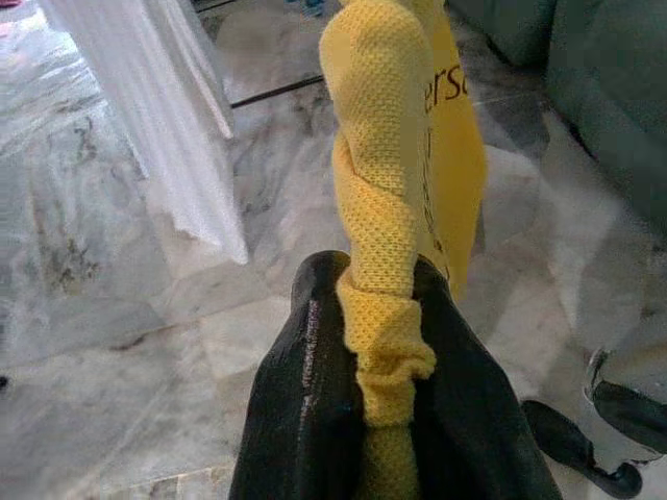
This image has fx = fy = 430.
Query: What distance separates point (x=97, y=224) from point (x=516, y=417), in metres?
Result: Around 1.239 m.
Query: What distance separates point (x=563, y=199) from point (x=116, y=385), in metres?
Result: Around 1.064 m.
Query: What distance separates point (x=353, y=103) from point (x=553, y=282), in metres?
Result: Around 0.927 m.
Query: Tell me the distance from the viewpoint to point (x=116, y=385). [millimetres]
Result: 869 mm, roughly.
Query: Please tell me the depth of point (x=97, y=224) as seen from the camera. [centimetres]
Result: Its depth is about 110.5 cm.
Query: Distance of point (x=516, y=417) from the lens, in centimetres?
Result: Estimated at 5.7 cm.
